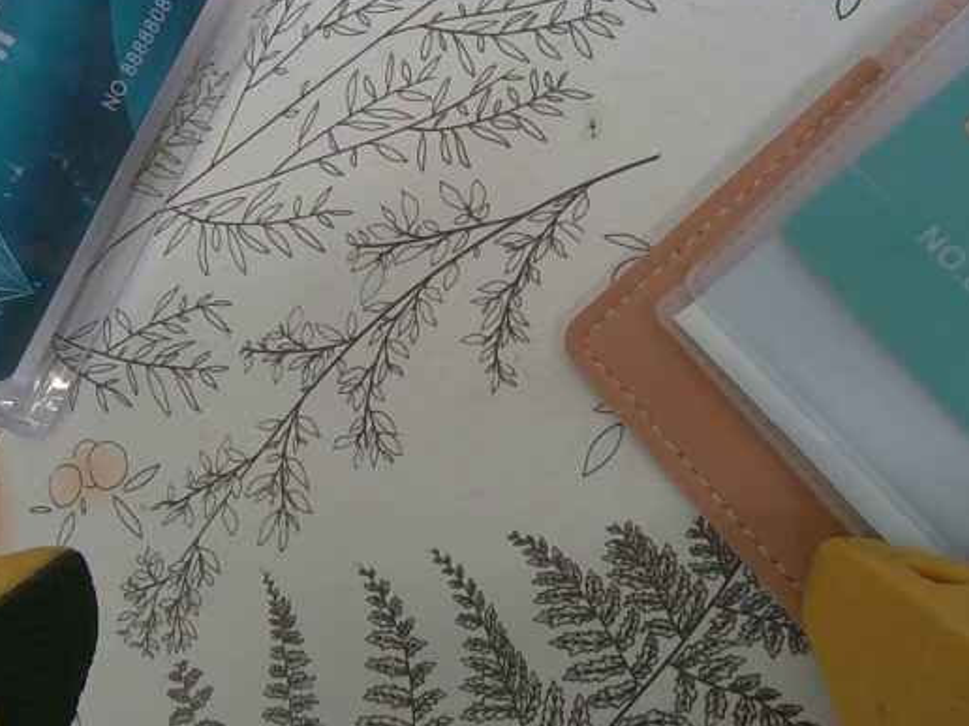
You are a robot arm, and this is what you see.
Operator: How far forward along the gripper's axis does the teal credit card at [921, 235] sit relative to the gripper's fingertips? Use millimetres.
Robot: Approximately 18 millimetres.
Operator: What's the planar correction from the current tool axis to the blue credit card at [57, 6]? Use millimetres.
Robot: It's 67 millimetres left and 64 millimetres up.
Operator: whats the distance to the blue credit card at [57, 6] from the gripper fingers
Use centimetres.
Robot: Distance is 11.4 centimetres.
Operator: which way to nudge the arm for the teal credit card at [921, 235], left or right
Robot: The teal credit card at [921, 235]? right.
